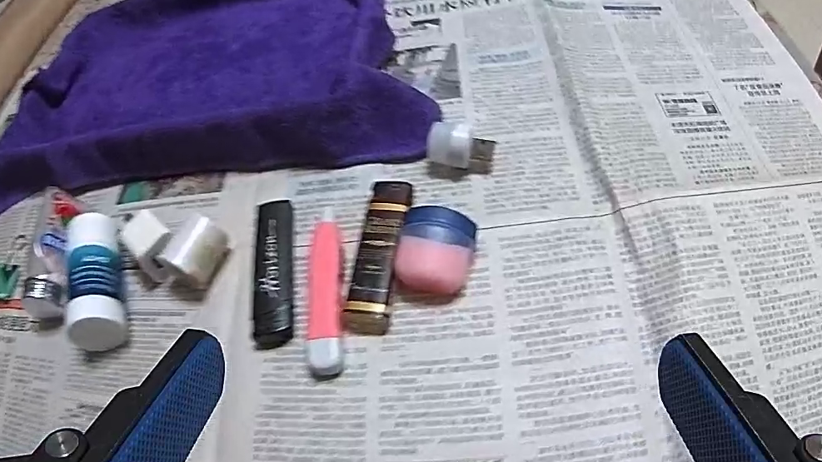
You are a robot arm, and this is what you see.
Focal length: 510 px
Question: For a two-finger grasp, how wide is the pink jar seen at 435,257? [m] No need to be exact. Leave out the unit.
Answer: 0.03

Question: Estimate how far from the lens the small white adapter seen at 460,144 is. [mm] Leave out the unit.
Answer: 266

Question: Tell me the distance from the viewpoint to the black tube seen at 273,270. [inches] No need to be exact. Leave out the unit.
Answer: 10

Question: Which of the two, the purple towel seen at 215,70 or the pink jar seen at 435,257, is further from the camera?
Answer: purple towel

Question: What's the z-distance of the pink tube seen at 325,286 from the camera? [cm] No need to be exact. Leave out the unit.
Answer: 23

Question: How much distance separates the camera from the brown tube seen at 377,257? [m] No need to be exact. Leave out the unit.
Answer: 0.24

